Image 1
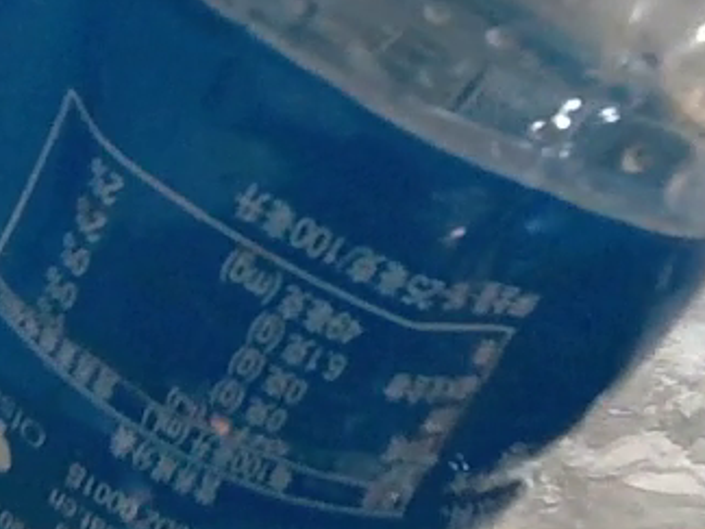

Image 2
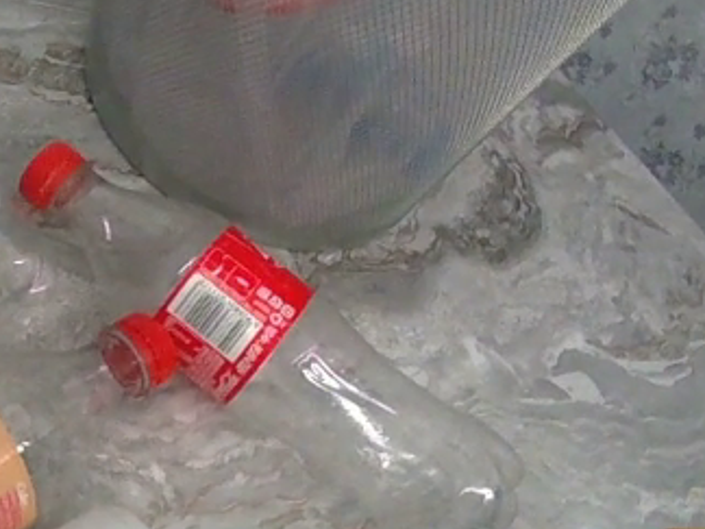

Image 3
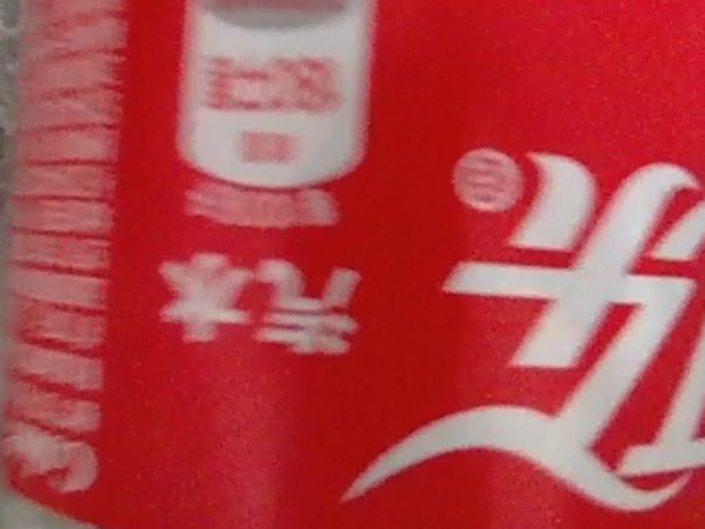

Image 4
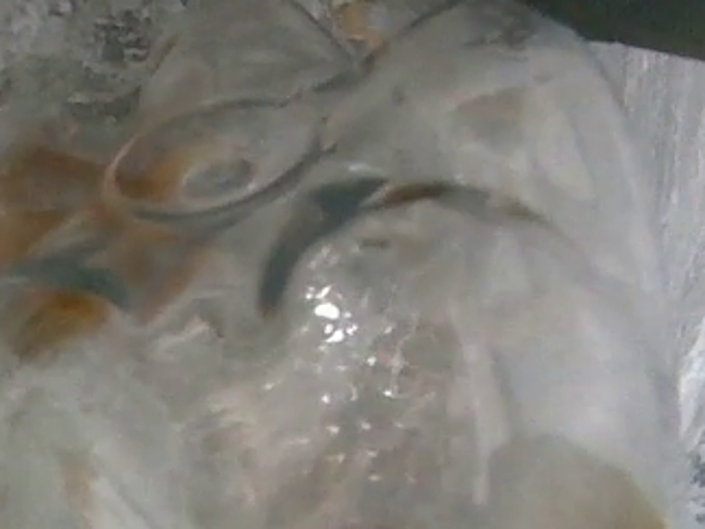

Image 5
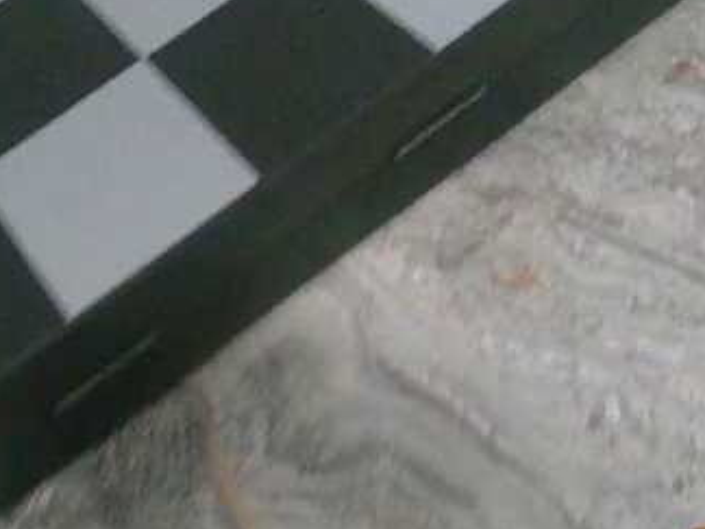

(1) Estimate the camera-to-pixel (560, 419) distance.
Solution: 162 millimetres
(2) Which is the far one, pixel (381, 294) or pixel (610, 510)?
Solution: pixel (381, 294)
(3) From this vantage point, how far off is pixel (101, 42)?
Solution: 167 millimetres
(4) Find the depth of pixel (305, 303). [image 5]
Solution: 179 millimetres
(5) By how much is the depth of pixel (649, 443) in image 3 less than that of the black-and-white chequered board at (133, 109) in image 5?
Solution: 100 millimetres
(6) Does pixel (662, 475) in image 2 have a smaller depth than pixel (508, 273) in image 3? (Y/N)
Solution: N
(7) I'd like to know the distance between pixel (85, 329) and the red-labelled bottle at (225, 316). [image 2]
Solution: 70 millimetres
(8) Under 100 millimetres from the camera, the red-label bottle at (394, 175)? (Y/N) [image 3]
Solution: Y
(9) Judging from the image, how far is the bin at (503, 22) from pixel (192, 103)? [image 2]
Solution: 134 millimetres
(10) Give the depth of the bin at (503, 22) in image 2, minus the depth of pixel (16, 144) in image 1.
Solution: 273 millimetres
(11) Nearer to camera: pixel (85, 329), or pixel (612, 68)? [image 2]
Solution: pixel (85, 329)
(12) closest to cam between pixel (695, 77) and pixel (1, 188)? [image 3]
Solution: pixel (695, 77)
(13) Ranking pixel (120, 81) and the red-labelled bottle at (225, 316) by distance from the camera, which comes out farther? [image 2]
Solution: pixel (120, 81)
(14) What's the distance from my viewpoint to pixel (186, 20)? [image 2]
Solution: 349 millimetres
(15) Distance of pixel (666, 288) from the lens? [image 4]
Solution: 214 millimetres
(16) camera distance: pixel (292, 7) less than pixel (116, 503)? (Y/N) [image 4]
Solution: N
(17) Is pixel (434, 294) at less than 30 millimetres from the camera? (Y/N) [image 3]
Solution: N
